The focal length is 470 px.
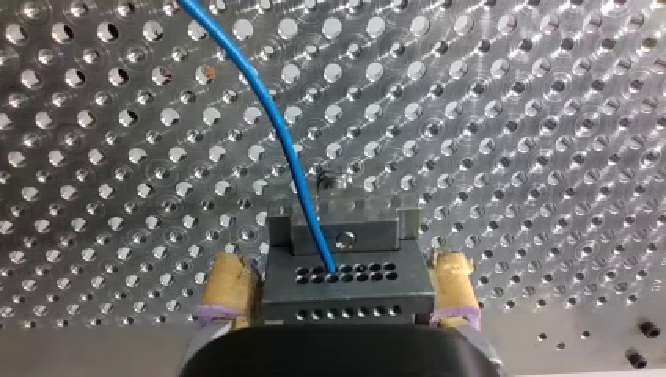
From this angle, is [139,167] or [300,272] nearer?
[300,272]

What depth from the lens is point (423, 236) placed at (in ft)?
0.927

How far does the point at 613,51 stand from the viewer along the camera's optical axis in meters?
0.233

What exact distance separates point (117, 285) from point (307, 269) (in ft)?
0.664

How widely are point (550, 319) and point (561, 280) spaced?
0.108 ft

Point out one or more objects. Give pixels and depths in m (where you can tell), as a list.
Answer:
- grey connector block [346, 270]: 0.127 m
- blue cable [280, 124]

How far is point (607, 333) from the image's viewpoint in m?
0.323

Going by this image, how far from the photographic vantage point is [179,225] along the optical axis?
0.270 metres

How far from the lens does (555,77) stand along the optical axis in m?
0.238

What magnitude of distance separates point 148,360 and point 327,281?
0.243 m

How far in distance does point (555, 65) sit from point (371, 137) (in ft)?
0.318

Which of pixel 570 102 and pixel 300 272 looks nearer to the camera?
pixel 300 272

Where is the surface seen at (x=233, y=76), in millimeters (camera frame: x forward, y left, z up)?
(233, 50, 62)

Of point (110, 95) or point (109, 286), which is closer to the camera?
point (110, 95)

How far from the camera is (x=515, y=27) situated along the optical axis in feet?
0.741

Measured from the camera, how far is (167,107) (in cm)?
23.9

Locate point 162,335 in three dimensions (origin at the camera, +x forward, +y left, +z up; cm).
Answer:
(30.6, 11.1, -8.6)

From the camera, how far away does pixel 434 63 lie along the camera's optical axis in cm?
23.3
